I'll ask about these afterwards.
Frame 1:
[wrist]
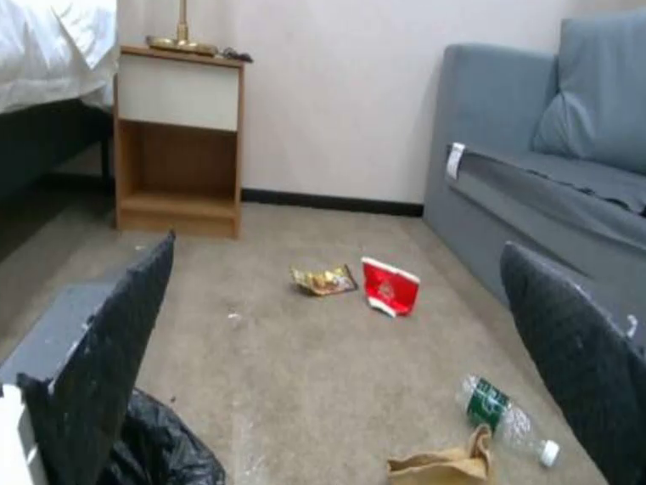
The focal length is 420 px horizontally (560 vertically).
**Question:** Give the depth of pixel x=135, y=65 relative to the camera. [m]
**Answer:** approx. 1.24 m

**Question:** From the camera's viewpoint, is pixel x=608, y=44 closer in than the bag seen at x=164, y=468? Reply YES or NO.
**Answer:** NO

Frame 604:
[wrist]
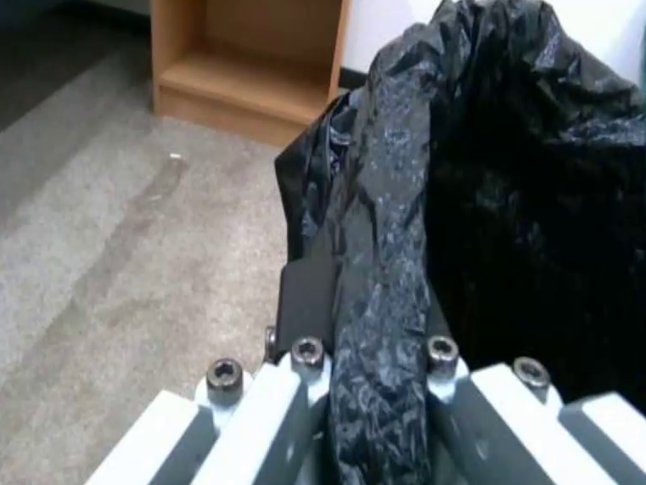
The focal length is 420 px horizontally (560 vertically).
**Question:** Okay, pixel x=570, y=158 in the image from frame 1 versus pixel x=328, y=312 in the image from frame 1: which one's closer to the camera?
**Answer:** pixel x=328, y=312 in the image from frame 1

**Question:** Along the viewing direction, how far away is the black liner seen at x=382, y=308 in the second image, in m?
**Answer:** approx. 0.10 m

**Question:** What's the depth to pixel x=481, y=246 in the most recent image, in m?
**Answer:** approx. 0.21 m

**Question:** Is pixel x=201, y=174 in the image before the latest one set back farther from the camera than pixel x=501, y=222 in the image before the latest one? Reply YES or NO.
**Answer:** YES

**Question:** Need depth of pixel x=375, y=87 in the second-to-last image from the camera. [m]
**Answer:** approx. 1.77 m

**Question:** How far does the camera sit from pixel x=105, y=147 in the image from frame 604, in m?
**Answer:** approx. 0.79 m

